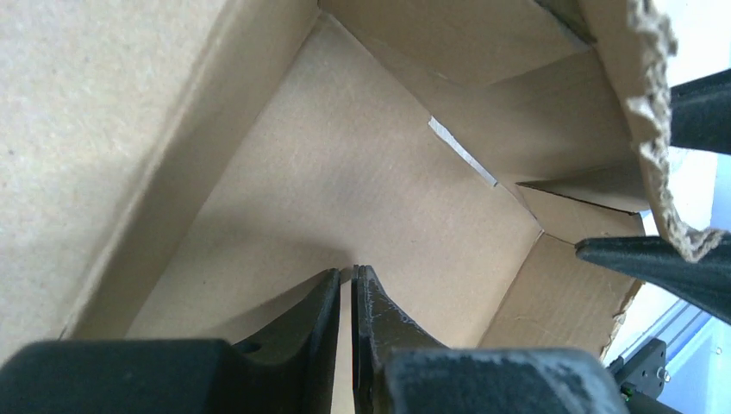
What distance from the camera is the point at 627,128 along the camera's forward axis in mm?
99

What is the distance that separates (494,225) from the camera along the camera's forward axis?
20.0 cm

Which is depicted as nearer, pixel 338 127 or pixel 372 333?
pixel 372 333

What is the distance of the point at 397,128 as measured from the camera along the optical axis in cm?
15.5

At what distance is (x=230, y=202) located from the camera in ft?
0.42

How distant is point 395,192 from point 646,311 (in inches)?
14.98

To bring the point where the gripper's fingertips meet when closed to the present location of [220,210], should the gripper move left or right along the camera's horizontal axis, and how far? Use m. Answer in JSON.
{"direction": "left", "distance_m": 0.044}

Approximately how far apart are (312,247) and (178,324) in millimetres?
55

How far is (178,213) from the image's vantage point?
0.383 feet

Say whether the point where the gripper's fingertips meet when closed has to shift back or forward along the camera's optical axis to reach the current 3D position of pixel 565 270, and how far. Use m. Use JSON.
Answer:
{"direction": "forward", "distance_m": 0.068}

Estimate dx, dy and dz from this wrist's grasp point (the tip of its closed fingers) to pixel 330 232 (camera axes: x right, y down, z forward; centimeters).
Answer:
(-0.8, -1.5, 0.1)

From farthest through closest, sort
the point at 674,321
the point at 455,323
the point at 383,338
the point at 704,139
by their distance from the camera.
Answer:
the point at 674,321, the point at 455,323, the point at 704,139, the point at 383,338

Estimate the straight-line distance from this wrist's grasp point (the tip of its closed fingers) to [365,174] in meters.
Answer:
0.04

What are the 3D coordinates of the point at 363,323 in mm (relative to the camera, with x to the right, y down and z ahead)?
(-2, 27, 88)

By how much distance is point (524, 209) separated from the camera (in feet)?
0.69

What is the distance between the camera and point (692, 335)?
0.46 meters

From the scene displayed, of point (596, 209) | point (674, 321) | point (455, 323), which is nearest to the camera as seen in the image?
point (596, 209)

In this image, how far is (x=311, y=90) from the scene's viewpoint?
134 mm

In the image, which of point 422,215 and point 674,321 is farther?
point 674,321

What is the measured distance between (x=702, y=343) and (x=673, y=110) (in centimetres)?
54.3

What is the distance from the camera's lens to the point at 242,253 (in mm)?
134

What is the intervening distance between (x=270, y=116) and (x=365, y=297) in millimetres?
70

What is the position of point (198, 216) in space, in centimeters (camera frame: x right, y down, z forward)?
(-5.8, 0.2, 12.4)

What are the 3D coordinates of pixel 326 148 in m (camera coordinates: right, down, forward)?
(-0.017, -0.023, 0.141)

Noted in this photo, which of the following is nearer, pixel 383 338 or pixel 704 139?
pixel 383 338

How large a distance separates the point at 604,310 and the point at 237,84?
20.4 centimetres
